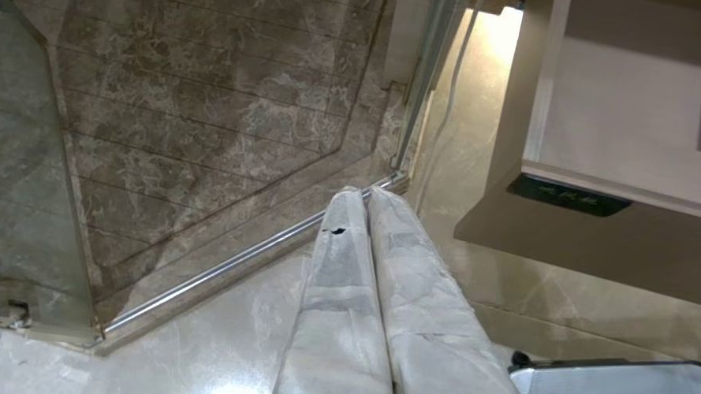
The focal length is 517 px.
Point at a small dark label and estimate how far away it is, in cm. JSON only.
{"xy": [568, 195], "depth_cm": 46.7}
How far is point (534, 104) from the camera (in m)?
0.520
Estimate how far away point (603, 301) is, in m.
0.846
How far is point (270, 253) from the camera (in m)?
0.821
